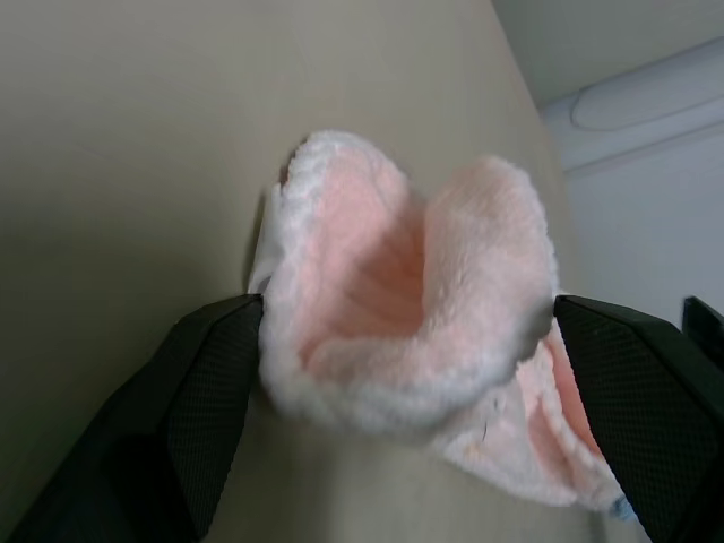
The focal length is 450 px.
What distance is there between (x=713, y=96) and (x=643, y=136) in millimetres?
135

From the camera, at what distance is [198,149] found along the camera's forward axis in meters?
0.10

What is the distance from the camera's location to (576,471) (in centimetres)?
22.6

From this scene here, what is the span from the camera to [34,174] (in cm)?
7.2

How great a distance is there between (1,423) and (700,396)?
0.320 feet

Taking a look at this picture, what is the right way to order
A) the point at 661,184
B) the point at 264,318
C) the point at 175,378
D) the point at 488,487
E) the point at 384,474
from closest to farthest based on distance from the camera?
the point at 175,378 → the point at 264,318 → the point at 384,474 → the point at 488,487 → the point at 661,184

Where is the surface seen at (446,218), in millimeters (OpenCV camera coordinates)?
(20, -13, 104)

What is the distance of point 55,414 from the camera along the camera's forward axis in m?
0.07

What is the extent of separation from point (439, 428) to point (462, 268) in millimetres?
33

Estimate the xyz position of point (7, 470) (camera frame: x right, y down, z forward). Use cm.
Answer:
(-5.0, 2.8, 6.2)

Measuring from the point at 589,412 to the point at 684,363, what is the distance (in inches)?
0.96

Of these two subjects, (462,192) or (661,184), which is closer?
(462,192)

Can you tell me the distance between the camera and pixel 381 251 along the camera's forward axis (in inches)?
5.23

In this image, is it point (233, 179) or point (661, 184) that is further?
point (661, 184)

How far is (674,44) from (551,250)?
98.8 cm

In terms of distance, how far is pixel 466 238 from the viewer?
0.10m

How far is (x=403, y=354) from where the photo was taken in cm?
8.1

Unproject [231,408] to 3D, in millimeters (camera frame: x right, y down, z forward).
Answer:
(-23, 24, 77)

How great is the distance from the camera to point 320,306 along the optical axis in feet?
0.35

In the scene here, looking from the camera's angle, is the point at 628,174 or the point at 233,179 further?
the point at 628,174

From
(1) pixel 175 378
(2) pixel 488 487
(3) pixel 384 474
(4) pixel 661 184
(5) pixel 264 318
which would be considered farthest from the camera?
(4) pixel 661 184

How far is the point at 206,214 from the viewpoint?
0.319 ft

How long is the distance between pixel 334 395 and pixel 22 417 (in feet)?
0.16
